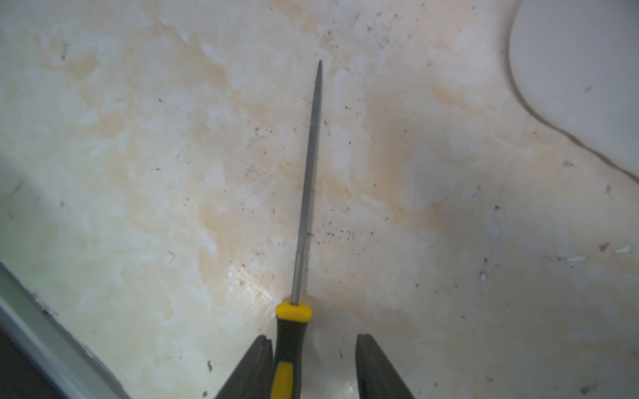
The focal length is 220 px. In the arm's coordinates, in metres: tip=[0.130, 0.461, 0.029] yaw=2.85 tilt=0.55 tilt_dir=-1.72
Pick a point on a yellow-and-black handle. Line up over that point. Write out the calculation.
Yellow-and-black handle: pixel (294, 316)
Going straight down, the gripper lands at: (319, 322)
Gap right in the image ~ -0.012 m
Gap up in the image ~ 0.004 m
Image right, in the arm's axes = (cos(yaw), sin(yaw)) = (cos(2.85), sin(2.85)) = (-0.958, 0.287)
Image up, in the arm's axes = (-sin(yaw), cos(yaw)) = (-0.287, -0.958)
Move = gap right * image right + gap up * image up = -0.012 * (-0.958, 0.287) + 0.004 * (-0.287, -0.958) = (0.010, -0.007) m
New position = tip + move = (0.130, 0.461) + (0.010, -0.007) = (0.140, 0.454) m
Length of the move = sqrt(0.010**2 + (-0.007)**2) = 0.012 m
Lined up before the move (within 0.02 m)? 0.012 < 0.02, so yes
